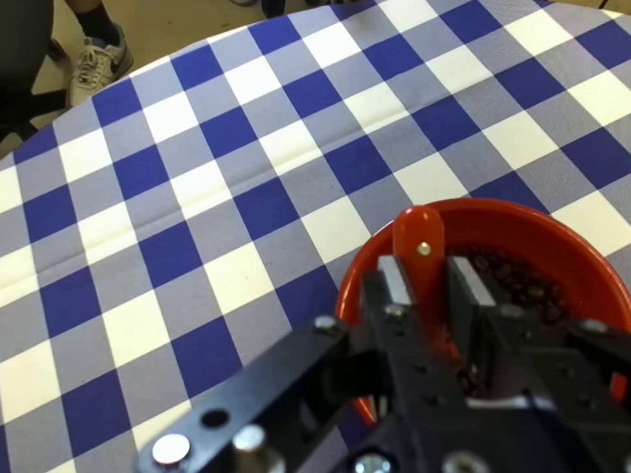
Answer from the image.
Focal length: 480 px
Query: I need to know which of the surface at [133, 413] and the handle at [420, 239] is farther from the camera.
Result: The surface at [133, 413] lies farther out.
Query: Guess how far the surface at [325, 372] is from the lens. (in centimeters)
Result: Roughly 11.0 cm.
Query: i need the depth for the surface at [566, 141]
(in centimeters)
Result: Estimated at 36.6 cm.
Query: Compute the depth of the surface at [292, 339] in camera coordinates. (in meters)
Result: 0.114 m from the camera.
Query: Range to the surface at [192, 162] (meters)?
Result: I'd estimate 0.413 m.
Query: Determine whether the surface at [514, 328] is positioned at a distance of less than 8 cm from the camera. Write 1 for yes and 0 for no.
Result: 0
